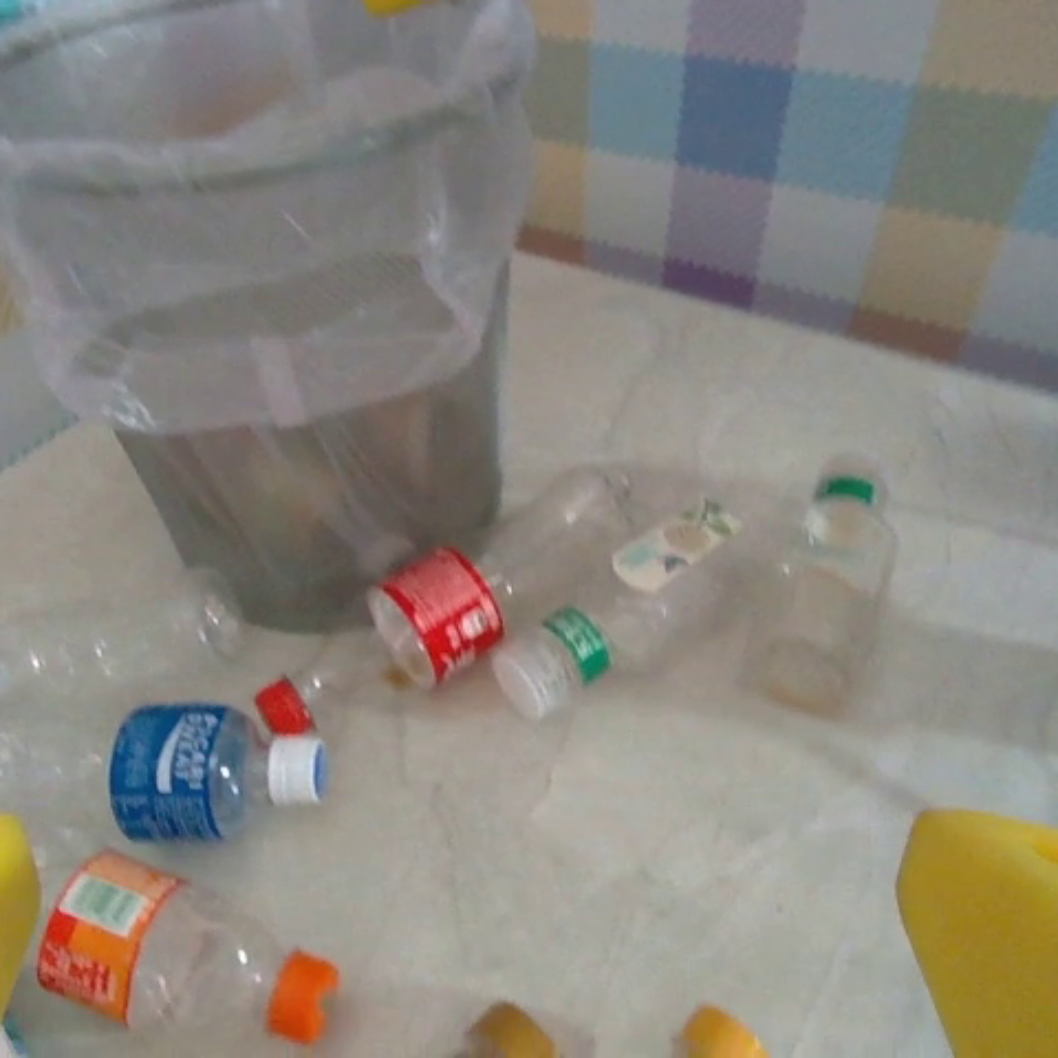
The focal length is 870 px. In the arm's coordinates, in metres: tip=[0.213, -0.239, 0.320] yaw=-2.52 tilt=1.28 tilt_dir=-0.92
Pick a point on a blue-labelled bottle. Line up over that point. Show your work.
Blue-labelled bottle: pixel (181, 772)
Where the gripper would land: below the image
Error right in the image ≈ -0.140 m
Error up in the image ≈ 0.162 m
Image right, in the arm's axes = (cos(yaw), sin(yaw)) = (cos(-2.52), sin(-2.52)) = (-0.813, -0.582)
Image up, in the arm's axes = (-sin(yaw), cos(yaw)) = (0.582, -0.813)
Move = error right · image right + error up · image up = -0.140 · (-0.813, -0.582) + 0.162 · (0.582, -0.813) = (0.208, -0.050) m
Target = tip + move = (0.213, -0.239) + (0.208, -0.050) = (0.421, -0.289) m
Length of the move = √(0.208² + (-0.050)²) = 0.214 m
Already lined up (within 0.02 m)? 0.214 ≥ 0.02, so no
